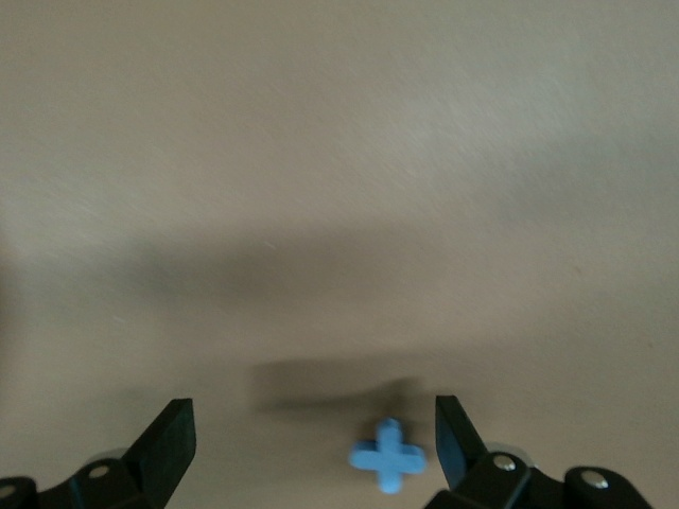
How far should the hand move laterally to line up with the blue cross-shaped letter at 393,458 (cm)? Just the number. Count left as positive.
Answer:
-3
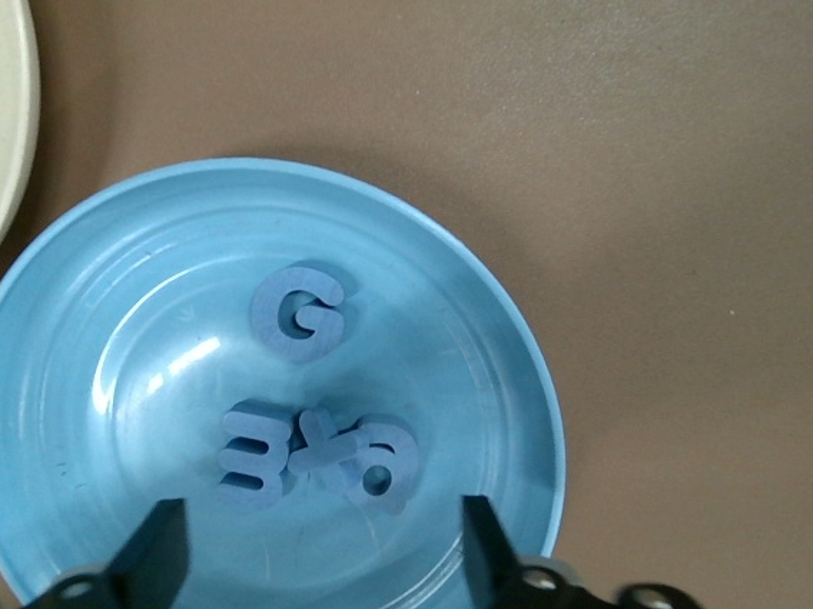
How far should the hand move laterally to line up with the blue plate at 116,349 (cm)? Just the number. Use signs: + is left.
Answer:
7
